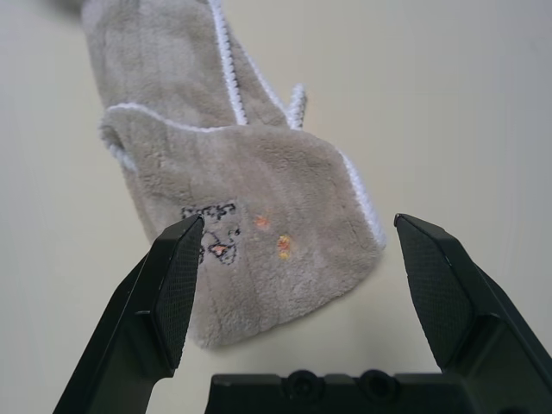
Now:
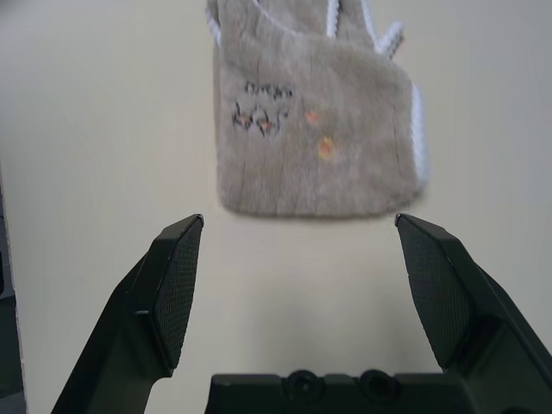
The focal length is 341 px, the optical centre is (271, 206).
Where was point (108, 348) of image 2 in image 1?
on the gripper
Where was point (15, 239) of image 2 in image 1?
out of view
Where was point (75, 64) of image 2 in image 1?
out of view
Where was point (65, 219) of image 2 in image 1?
out of view
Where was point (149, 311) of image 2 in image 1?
on the gripper
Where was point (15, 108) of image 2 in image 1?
out of view
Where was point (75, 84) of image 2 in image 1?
out of view
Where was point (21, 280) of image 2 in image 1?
out of view
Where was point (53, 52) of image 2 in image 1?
out of view
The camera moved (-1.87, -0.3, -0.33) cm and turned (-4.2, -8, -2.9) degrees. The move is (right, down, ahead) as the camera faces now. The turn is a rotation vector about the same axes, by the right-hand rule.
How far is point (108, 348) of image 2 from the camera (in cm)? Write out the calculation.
Match in image 1: it moves with the camera, so can't triangulate
Estimated depth ≈ 7.1 cm
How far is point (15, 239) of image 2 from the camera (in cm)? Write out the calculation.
Match in image 1: out of view, so can't triangulate
Estimated depth ≈ 26.5 cm
